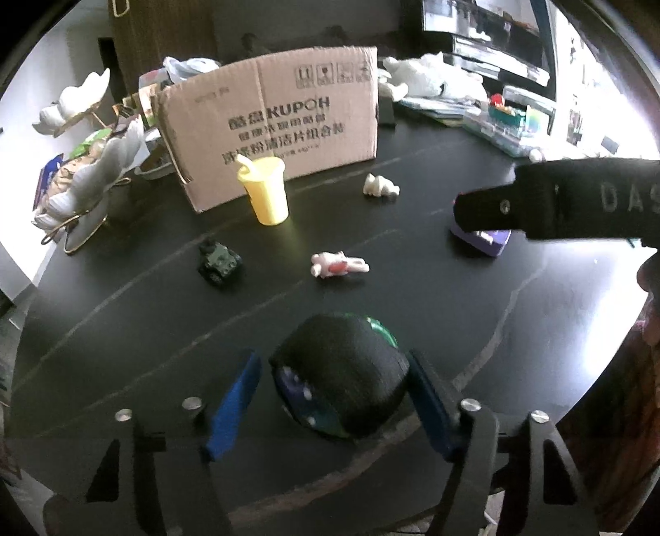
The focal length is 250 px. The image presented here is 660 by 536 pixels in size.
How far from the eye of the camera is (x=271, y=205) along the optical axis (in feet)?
0.696

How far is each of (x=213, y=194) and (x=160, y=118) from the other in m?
0.108

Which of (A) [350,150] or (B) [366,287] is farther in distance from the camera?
(A) [350,150]

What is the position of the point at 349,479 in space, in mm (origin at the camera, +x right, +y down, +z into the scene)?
(10, 104, 109)

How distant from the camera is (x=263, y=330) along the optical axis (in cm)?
16.7

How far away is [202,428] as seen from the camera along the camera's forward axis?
2.42 inches

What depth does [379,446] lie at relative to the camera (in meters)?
0.119

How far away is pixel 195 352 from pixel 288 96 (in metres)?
0.240

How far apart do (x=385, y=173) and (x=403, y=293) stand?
169mm

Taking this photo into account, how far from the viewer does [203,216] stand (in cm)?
25.4

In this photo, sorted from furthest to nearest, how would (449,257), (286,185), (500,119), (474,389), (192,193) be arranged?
(500,119)
(286,185)
(192,193)
(449,257)
(474,389)

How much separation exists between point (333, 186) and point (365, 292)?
0.141 metres

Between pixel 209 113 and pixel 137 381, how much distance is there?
0.781 ft

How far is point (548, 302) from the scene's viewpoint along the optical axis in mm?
158

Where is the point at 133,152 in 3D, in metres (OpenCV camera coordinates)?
(-0.329, -0.223, 0.282)

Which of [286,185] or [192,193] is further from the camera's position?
[286,185]

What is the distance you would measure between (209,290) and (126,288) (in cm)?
11.5

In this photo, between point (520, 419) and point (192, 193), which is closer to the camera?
point (520, 419)

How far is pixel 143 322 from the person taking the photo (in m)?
0.177

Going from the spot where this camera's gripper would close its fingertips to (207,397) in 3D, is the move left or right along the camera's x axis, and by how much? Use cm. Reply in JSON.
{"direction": "left", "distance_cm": 4.2}

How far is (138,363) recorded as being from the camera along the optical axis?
155 millimetres

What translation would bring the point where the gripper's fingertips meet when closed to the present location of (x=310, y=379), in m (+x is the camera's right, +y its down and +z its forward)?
(-0.007, -0.002, -0.043)

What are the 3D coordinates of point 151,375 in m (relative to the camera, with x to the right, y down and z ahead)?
(-0.136, 0.067, 0.149)

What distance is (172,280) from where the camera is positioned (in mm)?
202

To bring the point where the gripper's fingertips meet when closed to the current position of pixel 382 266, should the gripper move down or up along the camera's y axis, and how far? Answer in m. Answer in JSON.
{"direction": "up", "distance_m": 0.050}

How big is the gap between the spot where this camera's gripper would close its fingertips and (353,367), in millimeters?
45

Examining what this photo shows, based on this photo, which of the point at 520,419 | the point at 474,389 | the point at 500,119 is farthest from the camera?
the point at 500,119
